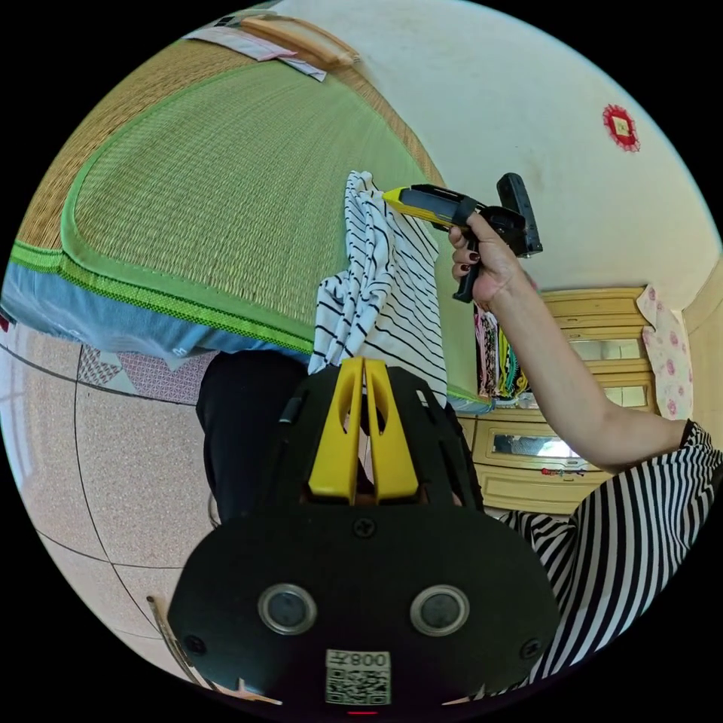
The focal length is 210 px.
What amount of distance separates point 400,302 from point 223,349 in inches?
14.68

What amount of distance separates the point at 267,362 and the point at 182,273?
0.167 meters

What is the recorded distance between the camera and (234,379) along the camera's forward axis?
26.6 cm

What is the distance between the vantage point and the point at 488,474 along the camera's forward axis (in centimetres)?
217.8

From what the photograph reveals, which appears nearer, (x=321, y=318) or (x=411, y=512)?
(x=411, y=512)

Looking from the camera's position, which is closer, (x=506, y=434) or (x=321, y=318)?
(x=321, y=318)

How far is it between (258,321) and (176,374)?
866mm

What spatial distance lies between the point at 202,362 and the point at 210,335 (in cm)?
81.9

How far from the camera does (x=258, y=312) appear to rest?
0.786ft

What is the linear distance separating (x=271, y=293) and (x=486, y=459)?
2889mm

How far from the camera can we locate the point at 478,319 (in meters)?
1.362

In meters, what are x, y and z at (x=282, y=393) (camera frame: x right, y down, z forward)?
(-0.111, 0.036, 0.278)

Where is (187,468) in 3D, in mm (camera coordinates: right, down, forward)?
(-848, 486, 737)

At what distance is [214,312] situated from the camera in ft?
0.651

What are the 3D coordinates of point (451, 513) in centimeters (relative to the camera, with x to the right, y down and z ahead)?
(2.5, 4.2, 4.9)

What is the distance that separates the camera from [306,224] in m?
0.306

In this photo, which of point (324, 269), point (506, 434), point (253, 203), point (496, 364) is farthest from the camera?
point (506, 434)

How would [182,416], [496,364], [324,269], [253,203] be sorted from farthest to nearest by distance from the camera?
1. [496,364]
2. [182,416]
3. [324,269]
4. [253,203]

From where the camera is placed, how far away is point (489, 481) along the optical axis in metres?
2.146

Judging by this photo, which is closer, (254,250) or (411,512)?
(411,512)

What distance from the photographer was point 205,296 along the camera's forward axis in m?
0.189

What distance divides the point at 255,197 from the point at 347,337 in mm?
264

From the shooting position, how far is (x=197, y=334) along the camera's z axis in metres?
0.213
